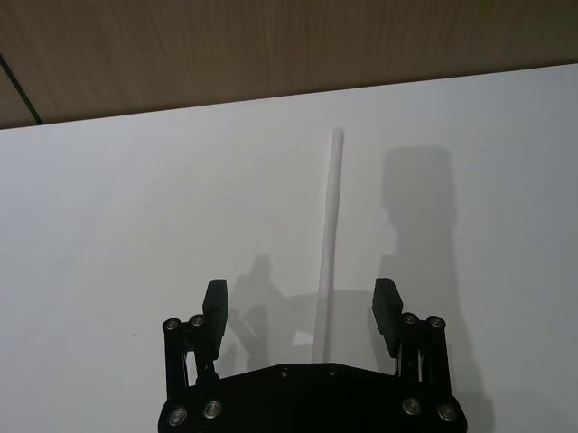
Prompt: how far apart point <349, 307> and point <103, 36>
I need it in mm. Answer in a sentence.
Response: The 3D distance between point <349, 307> and point <103, 36> comes to 290 millimeters.

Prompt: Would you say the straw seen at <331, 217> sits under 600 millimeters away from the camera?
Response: yep

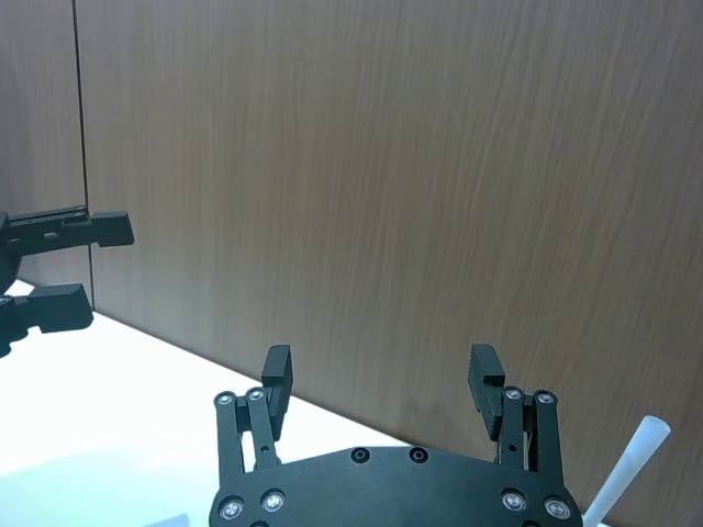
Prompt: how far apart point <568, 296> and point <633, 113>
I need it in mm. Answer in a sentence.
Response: The 3D distance between point <568, 296> and point <633, 113> comes to 148 millimeters.

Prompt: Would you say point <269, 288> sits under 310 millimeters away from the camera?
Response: nope

